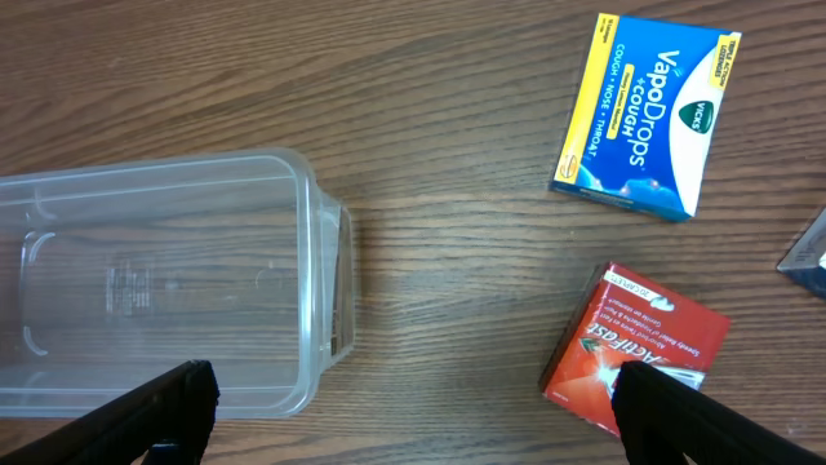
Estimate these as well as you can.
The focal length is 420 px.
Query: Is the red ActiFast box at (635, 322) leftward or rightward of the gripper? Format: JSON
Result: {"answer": "right"}
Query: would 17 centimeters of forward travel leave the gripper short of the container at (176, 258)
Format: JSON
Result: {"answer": true}
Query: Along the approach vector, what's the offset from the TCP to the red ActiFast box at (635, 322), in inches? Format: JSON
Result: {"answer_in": 4.8}
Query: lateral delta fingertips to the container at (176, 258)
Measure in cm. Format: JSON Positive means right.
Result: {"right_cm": -18.7}
